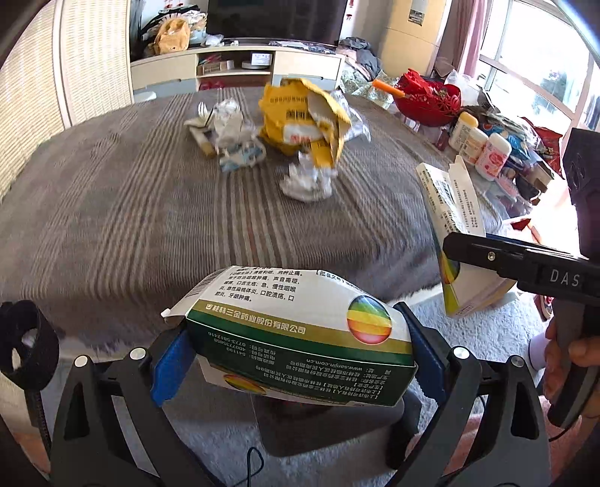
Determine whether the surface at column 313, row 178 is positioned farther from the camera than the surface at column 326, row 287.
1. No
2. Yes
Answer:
2. Yes
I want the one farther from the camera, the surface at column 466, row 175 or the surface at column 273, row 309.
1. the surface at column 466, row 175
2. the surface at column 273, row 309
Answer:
1. the surface at column 466, row 175
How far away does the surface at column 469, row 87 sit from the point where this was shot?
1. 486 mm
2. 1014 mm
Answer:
1. 486 mm
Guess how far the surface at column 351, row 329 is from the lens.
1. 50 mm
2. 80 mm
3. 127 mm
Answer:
2. 80 mm
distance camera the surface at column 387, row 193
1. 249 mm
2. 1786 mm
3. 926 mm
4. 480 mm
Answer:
1. 249 mm
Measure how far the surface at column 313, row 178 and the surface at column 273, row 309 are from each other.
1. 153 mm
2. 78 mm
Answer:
1. 153 mm
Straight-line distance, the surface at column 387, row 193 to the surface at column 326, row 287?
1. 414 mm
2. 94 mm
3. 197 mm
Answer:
3. 197 mm
